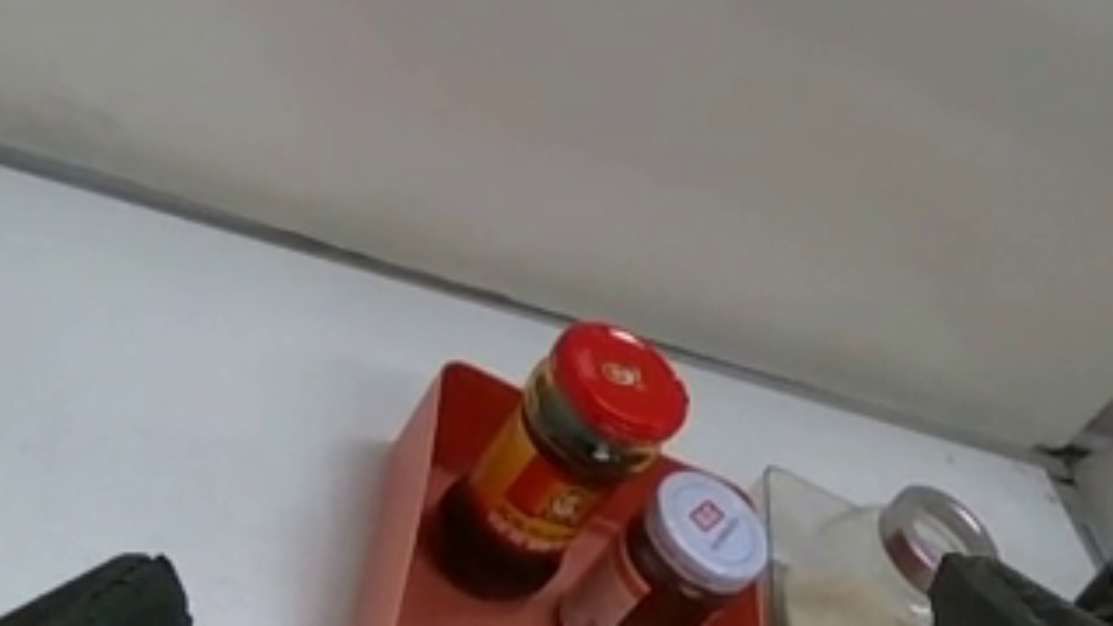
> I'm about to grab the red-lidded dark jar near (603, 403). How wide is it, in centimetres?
I'd estimate 5.5 cm.
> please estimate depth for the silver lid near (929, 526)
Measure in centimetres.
Estimated at 69.6 cm.
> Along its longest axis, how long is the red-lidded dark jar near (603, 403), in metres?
Estimated 0.144 m.
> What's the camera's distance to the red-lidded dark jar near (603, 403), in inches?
About 22.4 in from the camera.
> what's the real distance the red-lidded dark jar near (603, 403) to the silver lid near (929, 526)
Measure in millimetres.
About 217 mm.
